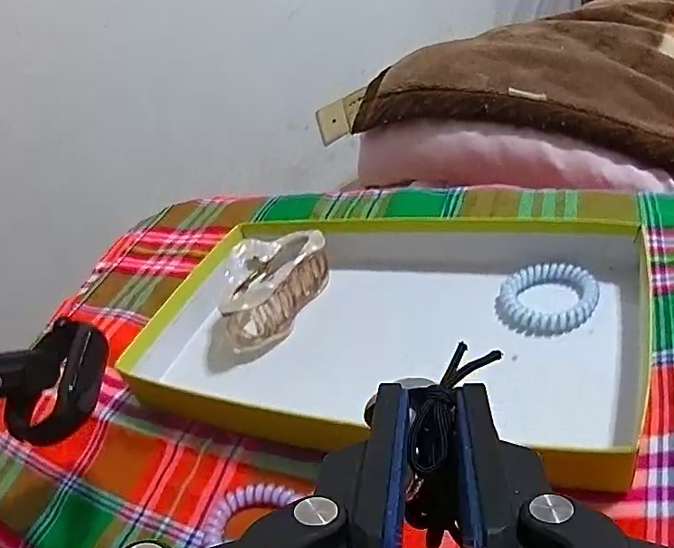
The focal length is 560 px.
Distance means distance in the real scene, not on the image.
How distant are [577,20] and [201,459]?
677mm

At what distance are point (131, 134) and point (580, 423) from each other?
98.7 centimetres

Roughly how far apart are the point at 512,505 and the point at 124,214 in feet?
3.531

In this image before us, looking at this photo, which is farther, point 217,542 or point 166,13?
point 166,13

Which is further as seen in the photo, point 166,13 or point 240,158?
point 240,158

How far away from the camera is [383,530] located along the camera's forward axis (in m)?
0.074

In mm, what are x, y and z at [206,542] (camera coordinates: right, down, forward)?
(-63, 120, 228)

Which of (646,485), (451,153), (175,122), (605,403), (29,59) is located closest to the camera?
(646,485)

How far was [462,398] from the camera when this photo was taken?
0.106m

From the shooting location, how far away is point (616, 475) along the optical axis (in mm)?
184

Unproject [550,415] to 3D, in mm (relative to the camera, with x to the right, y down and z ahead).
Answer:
(95, 65, 233)

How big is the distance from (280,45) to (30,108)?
0.569 m

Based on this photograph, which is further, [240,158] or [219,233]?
[240,158]

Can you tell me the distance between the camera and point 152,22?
956mm

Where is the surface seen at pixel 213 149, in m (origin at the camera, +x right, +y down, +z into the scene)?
(-0.266, -0.259, 1.141)

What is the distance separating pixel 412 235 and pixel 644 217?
0.504 feet

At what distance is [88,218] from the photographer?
991 millimetres

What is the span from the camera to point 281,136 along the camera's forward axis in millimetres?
1247

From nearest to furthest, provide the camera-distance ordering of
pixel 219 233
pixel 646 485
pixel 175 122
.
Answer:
pixel 646 485 < pixel 219 233 < pixel 175 122

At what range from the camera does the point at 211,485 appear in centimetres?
26.1

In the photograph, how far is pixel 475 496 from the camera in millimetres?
78

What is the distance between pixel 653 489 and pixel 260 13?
1.168 meters

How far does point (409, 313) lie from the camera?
0.319m
